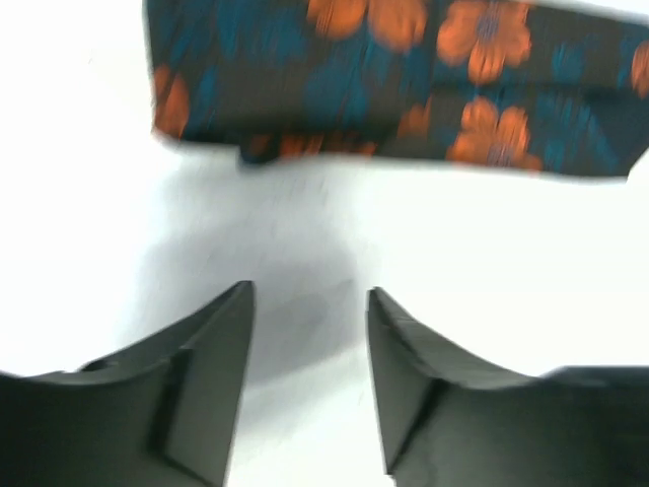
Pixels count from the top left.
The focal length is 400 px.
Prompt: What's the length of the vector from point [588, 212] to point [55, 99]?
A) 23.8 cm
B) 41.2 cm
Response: A)

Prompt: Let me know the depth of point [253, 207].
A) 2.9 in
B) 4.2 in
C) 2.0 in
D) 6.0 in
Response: D)

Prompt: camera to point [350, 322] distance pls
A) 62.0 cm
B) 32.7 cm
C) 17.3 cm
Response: C)

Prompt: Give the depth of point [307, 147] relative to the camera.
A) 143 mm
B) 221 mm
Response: A)

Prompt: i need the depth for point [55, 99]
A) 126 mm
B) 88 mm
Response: A)

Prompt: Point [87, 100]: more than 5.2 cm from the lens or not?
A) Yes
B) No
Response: A)

